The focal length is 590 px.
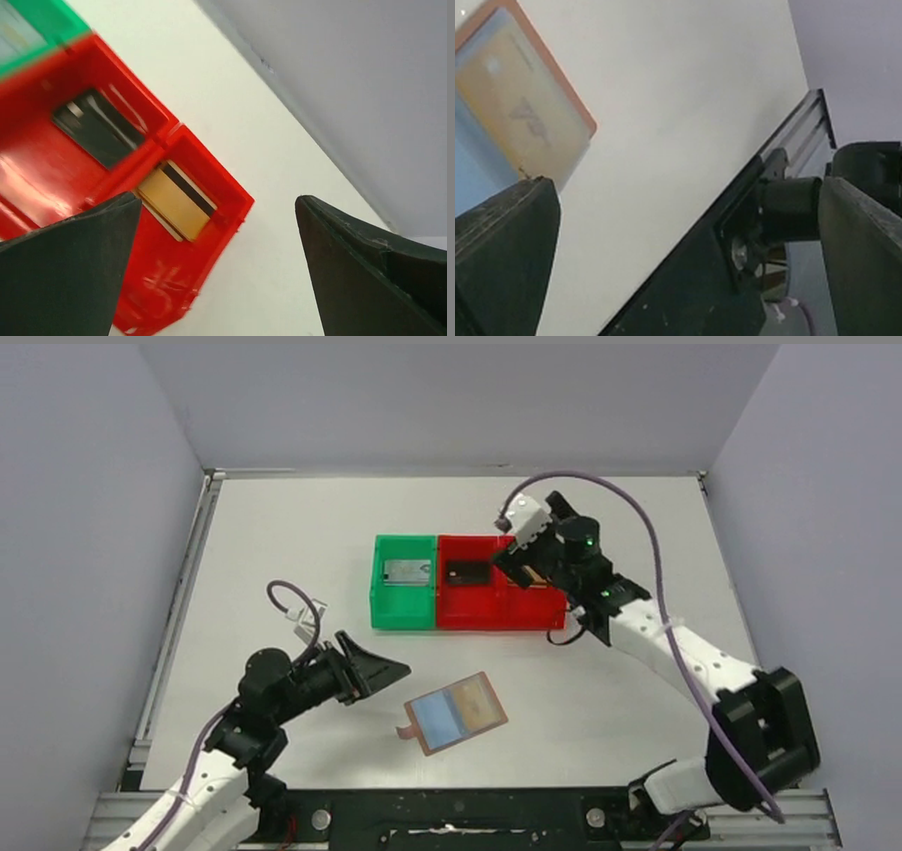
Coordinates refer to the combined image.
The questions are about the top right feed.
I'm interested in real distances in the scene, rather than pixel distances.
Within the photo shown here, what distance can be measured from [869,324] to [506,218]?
68 mm

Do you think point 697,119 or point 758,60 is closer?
point 697,119

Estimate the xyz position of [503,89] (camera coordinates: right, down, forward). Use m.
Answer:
(-0.091, -0.041, 0.310)

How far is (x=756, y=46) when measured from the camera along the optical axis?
0.649m

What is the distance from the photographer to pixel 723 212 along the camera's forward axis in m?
0.525

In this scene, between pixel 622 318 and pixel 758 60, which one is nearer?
pixel 622 318

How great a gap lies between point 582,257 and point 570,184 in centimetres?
4.4

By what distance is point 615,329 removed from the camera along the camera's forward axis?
1.260ft

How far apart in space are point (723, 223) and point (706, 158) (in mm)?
58

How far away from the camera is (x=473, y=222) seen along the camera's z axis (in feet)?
0.357

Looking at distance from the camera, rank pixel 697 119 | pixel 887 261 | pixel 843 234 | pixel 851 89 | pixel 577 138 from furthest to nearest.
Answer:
pixel 851 89, pixel 697 119, pixel 577 138, pixel 843 234, pixel 887 261

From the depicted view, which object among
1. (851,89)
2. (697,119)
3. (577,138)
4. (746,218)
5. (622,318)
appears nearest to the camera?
(577,138)

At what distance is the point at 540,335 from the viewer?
1.071ft

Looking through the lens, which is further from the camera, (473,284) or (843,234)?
(843,234)

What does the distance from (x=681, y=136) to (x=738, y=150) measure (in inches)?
4.36

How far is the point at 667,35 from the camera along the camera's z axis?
474 mm

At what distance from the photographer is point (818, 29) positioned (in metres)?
0.796

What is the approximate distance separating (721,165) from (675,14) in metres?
0.142

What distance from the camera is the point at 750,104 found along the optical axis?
61.3cm

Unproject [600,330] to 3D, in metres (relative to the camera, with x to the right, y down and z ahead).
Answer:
(-0.048, 0.099, 0.373)

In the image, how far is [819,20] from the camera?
0.790 meters

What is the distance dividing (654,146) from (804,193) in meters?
0.180

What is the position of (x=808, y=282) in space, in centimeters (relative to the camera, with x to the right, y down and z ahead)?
(15.1, 13.2, 69.2)
